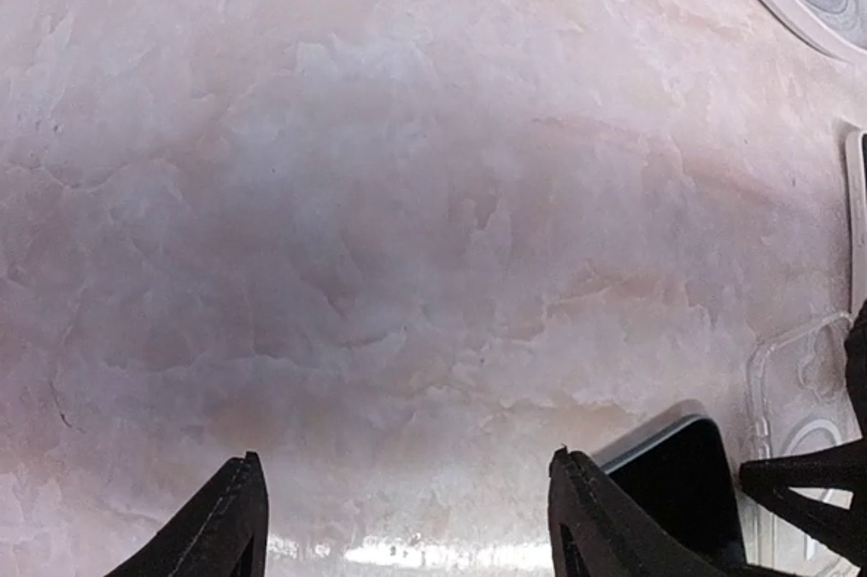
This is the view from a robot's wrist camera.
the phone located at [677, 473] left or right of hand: right
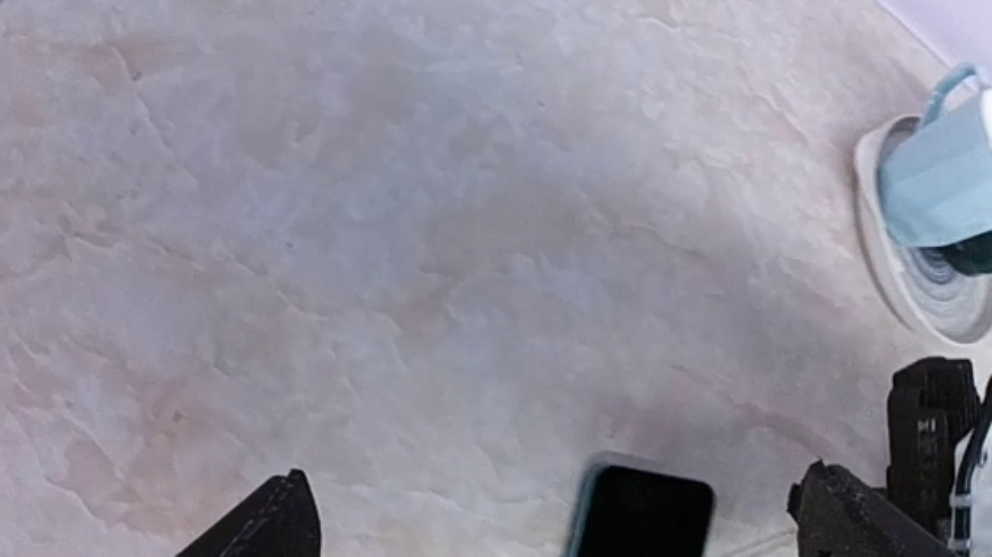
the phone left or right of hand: right
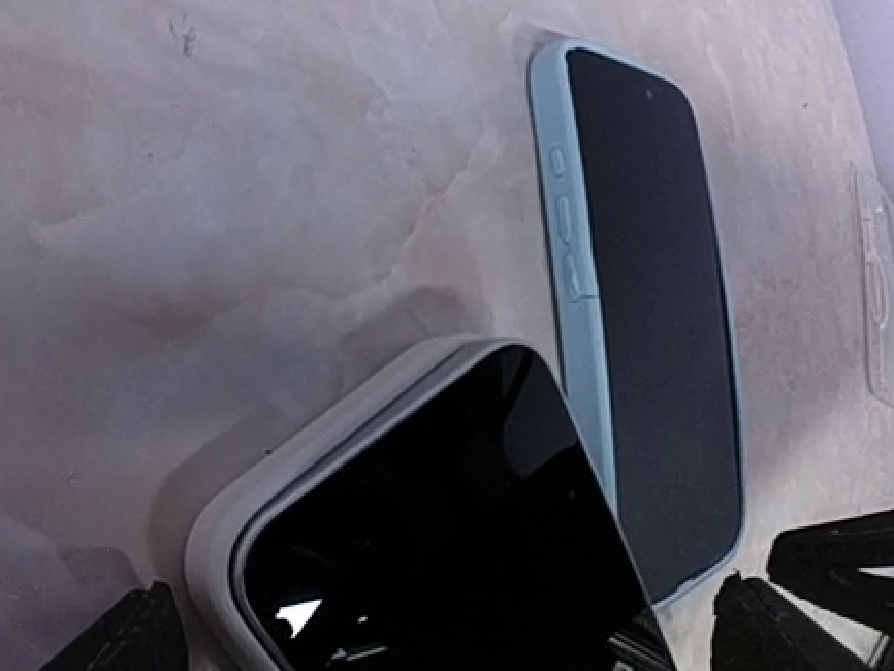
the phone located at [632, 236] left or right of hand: right
